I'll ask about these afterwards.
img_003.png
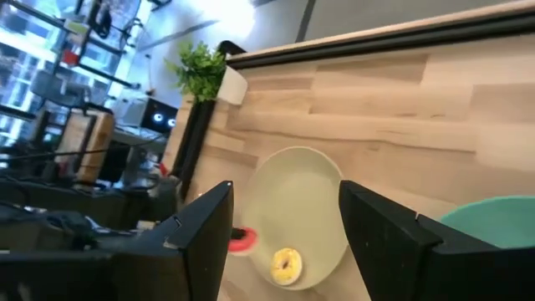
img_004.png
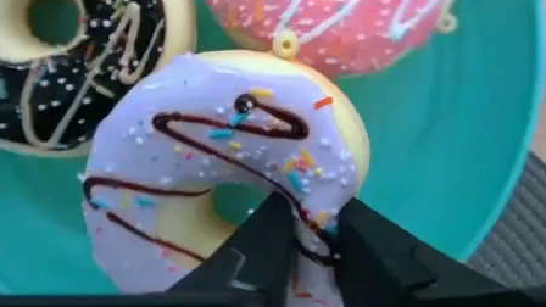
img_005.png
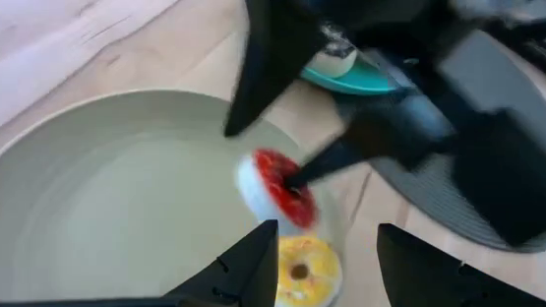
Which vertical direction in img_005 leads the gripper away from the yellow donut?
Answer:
Up.
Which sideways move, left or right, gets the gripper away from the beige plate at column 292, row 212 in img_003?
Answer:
Left.
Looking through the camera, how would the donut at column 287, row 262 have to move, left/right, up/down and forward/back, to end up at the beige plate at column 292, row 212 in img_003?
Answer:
Right by 12 mm; up by 64 mm; forward by 33 mm.
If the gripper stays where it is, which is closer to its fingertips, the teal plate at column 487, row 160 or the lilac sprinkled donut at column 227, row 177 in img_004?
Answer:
The lilac sprinkled donut.
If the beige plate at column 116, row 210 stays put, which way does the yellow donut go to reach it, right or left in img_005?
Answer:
Left.
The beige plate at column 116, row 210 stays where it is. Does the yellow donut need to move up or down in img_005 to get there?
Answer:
Up.
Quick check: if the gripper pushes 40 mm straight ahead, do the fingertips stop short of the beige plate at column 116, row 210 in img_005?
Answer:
Yes.
